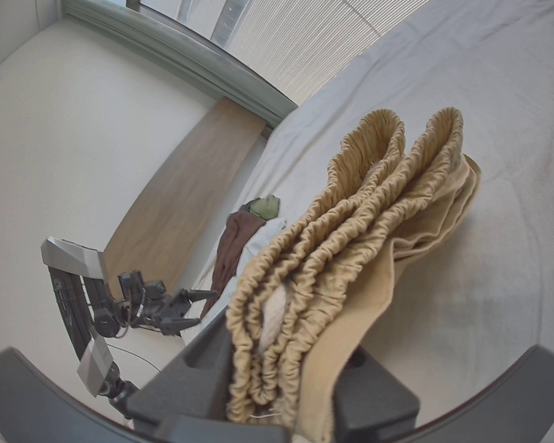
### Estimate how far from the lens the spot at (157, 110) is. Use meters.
1.000 m

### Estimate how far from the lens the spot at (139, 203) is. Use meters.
0.847 m

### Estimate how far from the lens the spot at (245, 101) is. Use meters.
1.191 m

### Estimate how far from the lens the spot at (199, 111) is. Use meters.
1.164 m

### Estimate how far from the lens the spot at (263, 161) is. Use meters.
1.090 m

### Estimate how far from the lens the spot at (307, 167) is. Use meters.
0.541 m

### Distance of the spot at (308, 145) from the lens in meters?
0.604 m

